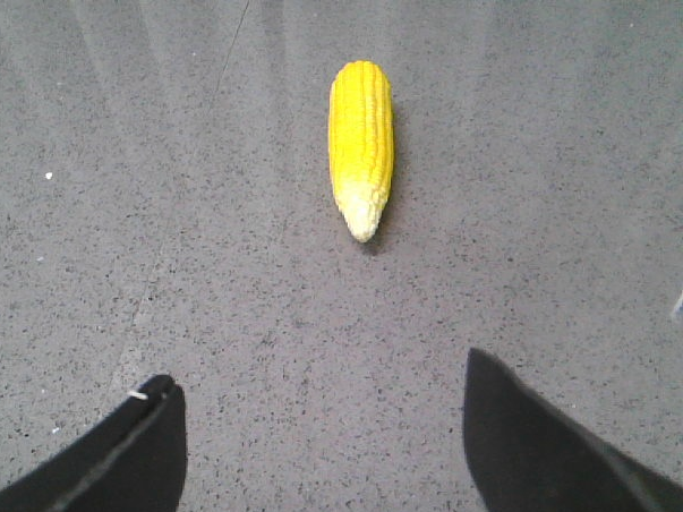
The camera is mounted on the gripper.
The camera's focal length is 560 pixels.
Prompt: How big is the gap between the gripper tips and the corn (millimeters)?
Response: The fingertips are 319mm from the corn.

